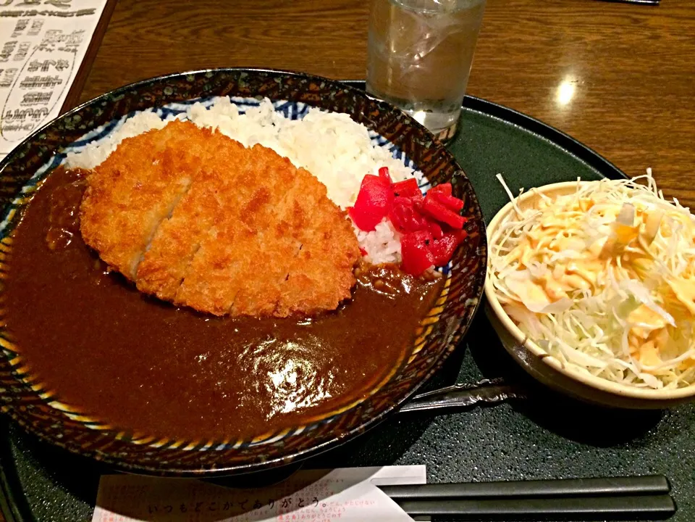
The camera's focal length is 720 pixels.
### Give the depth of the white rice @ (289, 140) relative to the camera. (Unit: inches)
19

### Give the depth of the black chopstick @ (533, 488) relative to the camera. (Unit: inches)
14

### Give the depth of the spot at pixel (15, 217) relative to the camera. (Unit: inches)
17

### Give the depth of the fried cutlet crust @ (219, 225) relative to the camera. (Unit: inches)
16

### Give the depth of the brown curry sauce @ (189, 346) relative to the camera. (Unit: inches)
15

